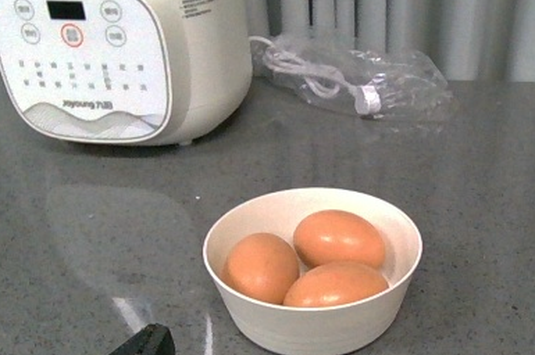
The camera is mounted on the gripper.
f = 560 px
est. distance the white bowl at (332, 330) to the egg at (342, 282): 2.5 cm
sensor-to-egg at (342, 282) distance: 27.8 cm
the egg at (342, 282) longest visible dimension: 5.0 cm
